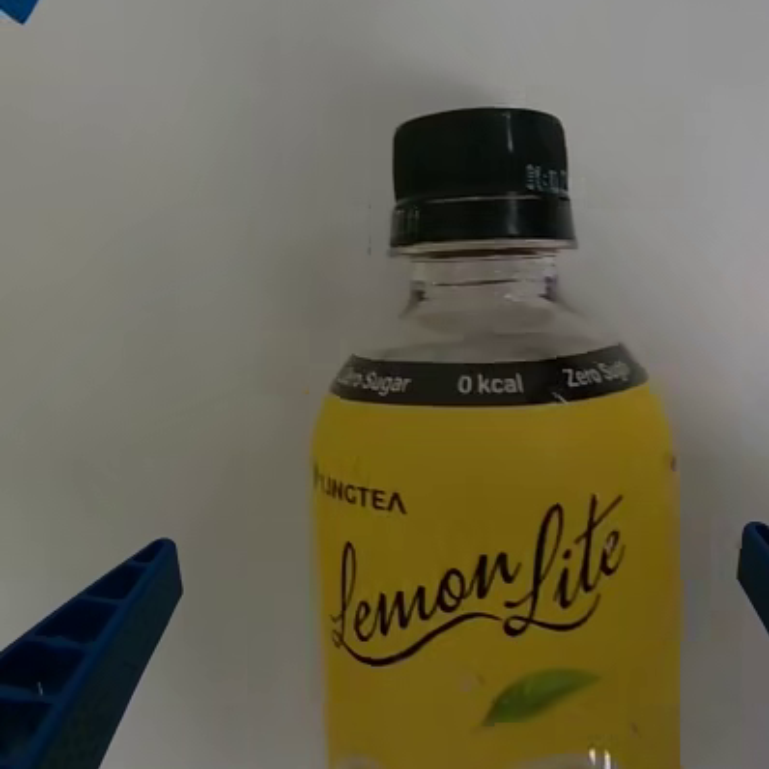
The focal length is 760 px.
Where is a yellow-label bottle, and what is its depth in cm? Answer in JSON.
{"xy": [493, 623], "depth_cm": 10.7}
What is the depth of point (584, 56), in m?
0.161
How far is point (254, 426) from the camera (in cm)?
18.0
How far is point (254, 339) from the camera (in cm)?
17.8
